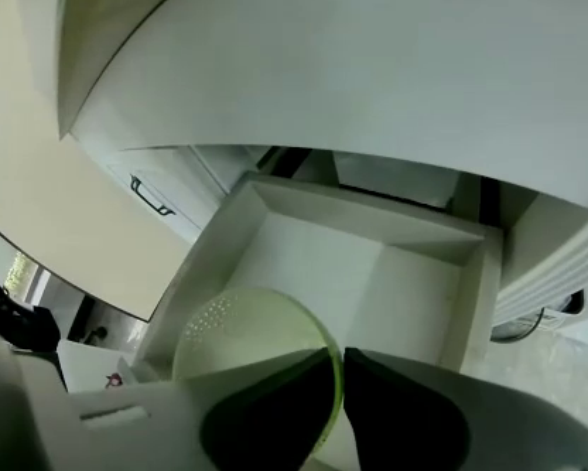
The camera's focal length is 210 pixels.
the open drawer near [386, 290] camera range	17.9 cm
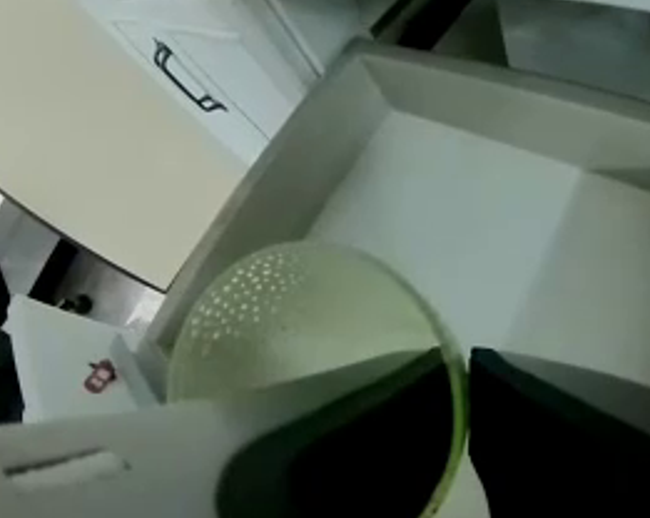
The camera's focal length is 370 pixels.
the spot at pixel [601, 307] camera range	15.2 cm
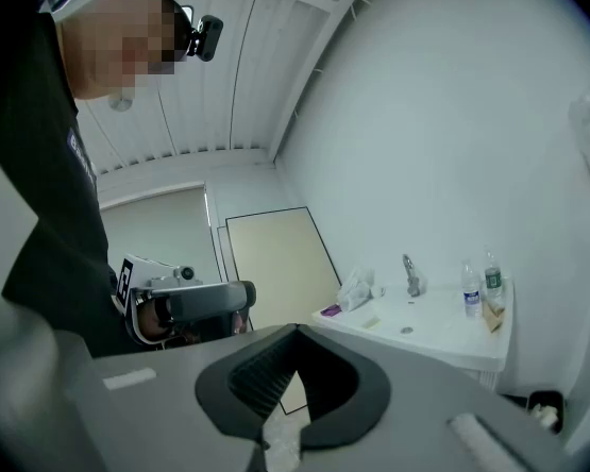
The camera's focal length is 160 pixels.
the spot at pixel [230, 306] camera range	12.7 cm
